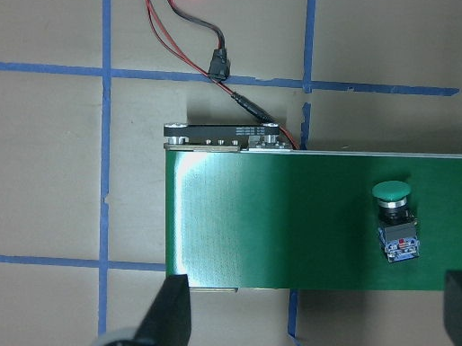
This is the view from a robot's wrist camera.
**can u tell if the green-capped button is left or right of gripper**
right

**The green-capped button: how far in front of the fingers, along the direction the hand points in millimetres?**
271 mm

